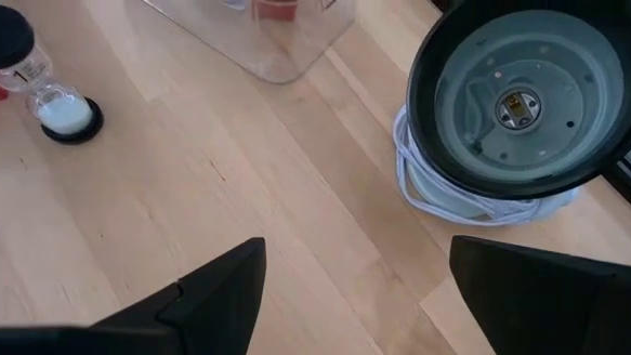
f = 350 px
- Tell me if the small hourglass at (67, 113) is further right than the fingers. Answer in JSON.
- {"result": false}
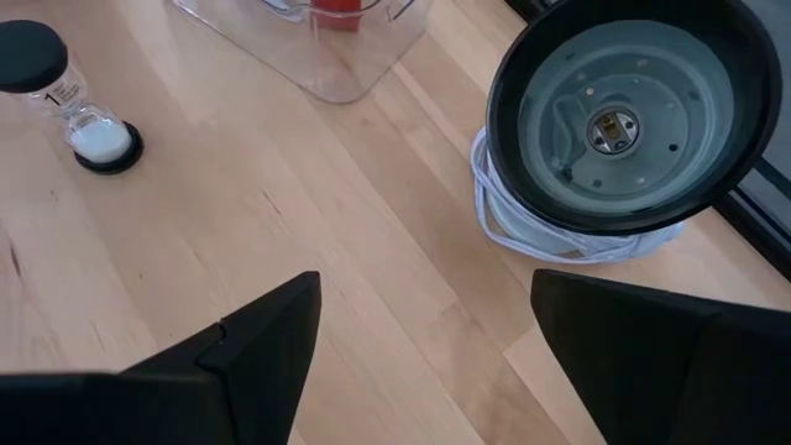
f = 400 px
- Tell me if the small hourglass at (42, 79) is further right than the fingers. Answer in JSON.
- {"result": false}
